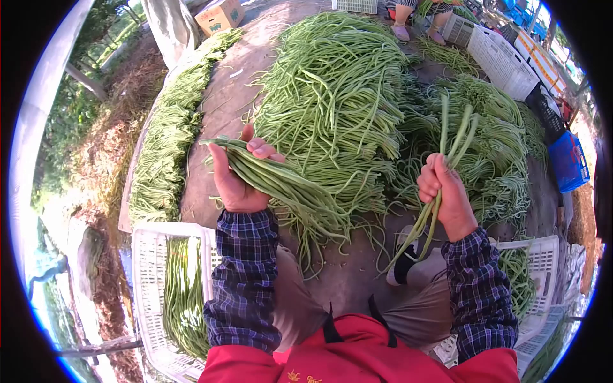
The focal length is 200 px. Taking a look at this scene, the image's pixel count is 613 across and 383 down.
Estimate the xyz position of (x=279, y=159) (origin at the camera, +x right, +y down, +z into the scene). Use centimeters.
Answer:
(-4.2, -4.7, 27.5)

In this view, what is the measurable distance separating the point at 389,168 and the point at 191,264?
824 mm

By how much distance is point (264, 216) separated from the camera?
0.279 meters

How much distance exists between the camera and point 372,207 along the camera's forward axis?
0.717 metres

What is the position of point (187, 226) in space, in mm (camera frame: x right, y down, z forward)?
(-567, 153, 785)

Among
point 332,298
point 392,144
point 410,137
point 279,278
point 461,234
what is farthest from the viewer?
point 410,137

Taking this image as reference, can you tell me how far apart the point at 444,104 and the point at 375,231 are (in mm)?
701

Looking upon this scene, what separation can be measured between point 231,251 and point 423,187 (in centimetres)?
31.4

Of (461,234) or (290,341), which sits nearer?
(461,234)

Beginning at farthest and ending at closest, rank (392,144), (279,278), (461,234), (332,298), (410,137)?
(410,137) > (332,298) > (392,144) > (279,278) > (461,234)

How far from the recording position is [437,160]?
0.810 ft

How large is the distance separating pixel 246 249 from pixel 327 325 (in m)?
0.268

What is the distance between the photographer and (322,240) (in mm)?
728

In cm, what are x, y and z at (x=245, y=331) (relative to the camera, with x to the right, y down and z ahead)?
(-9.0, 19.6, 21.7)

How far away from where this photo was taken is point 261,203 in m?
0.279

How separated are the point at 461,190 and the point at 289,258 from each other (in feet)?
1.051

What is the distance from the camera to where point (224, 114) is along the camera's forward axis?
1.054 m

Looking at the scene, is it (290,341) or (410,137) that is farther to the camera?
(410,137)

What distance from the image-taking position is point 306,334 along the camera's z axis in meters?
0.357

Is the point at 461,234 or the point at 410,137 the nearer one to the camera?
the point at 461,234

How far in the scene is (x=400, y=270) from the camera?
59.4 cm

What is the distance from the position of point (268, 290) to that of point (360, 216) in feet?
1.779

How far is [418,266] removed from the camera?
481 mm
